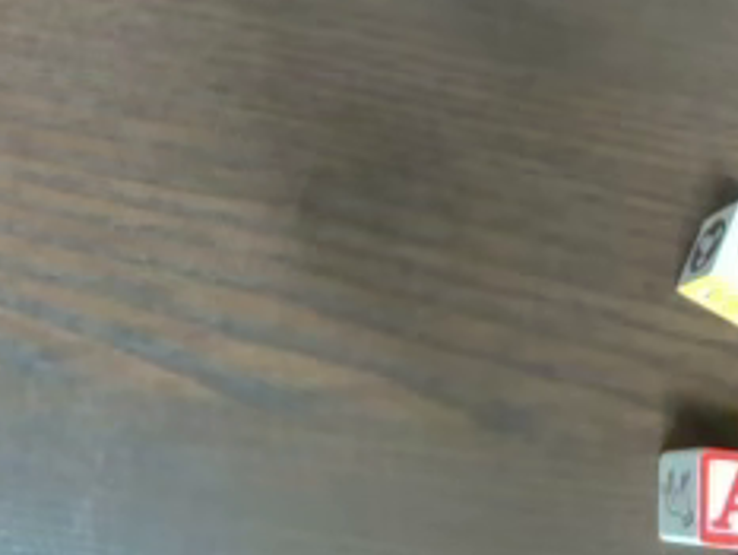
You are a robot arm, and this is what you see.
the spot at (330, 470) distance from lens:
0.345 m
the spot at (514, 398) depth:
0.361 m
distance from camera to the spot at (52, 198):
0.347 m
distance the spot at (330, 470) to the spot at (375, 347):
0.044 m
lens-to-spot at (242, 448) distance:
0.342 m
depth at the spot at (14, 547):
0.323 m
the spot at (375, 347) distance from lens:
0.356 m
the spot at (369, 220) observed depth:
0.365 m
